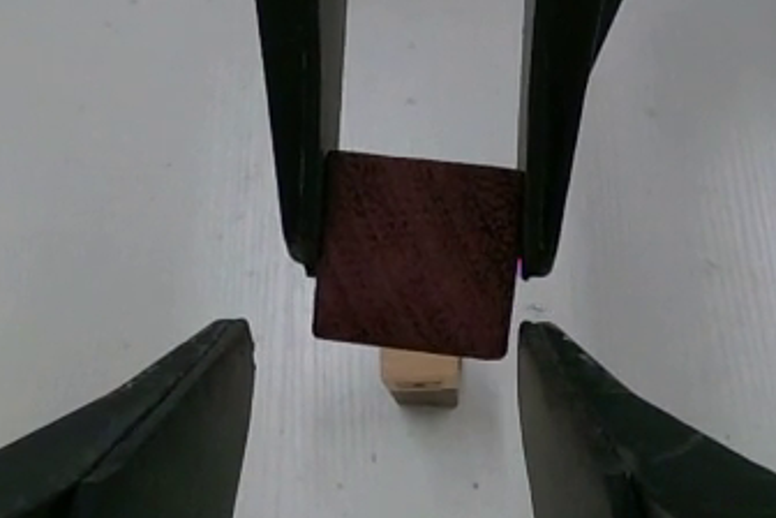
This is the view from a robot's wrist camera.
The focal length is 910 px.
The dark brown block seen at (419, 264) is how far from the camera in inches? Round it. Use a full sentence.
The scene depth at the dark brown block seen at (419, 264) is 5 inches.
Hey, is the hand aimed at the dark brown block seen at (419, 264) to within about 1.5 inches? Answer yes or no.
Yes
